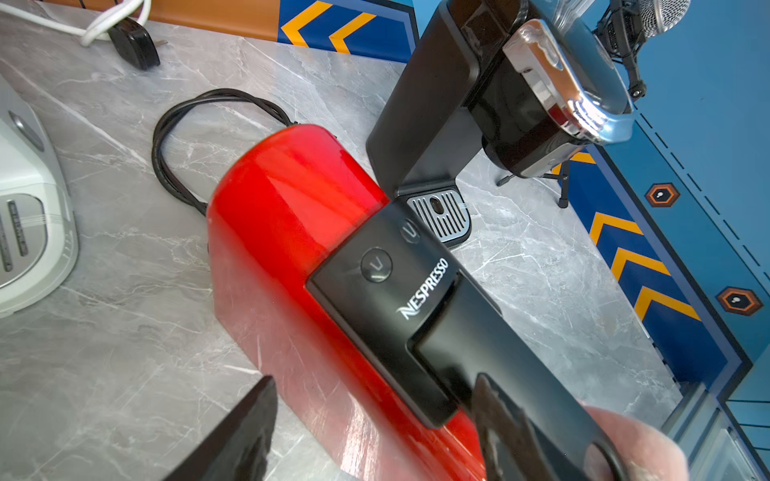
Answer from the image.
Query: Would you say the machine near (292,199) is less than 0.03 m from the gripper's fingertips? (Y/N)
Result: N.
